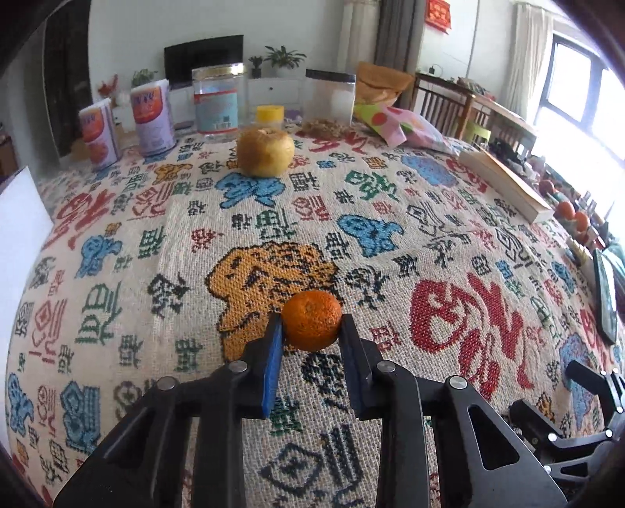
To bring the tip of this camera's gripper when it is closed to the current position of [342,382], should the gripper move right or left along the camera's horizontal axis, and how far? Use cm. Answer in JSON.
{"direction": "right", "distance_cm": 1.8}

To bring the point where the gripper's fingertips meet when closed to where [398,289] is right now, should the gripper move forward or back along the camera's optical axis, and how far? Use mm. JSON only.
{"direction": "forward", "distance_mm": 31}

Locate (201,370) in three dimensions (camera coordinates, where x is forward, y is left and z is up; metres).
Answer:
(0.113, 0.060, -0.061)

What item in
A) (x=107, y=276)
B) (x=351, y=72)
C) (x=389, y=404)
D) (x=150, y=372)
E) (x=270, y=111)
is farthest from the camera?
(x=351, y=72)

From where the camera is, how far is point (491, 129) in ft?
6.800

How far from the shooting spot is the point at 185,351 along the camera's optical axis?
120 mm

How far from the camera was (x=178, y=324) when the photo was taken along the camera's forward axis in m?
0.130

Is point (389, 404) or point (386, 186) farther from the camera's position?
point (386, 186)

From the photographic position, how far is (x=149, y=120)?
25.1 centimetres

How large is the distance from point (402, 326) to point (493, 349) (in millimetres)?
80

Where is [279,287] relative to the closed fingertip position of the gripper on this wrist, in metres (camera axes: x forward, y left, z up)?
(0.025, 0.019, 0.016)

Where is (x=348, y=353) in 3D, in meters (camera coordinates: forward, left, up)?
(0.092, -0.016, -0.038)

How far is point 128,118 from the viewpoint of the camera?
67.58 inches

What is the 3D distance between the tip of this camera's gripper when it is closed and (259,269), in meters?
0.055

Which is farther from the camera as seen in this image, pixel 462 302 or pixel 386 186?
pixel 386 186

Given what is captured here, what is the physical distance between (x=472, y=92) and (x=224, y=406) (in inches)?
79.18

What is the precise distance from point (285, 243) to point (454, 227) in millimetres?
174

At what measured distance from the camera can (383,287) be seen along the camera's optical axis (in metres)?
0.162

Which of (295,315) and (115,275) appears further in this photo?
(115,275)

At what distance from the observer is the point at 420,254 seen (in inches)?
7.22

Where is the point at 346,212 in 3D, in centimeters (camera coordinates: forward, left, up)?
(21.9, -3.4, 4.2)

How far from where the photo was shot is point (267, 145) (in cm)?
21.7

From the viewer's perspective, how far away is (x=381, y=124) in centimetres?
34.2

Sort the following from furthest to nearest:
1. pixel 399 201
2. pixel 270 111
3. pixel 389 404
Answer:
1. pixel 270 111
2. pixel 399 201
3. pixel 389 404

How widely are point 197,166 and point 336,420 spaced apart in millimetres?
301

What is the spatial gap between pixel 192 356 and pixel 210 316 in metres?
0.028

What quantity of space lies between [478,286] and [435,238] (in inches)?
2.42
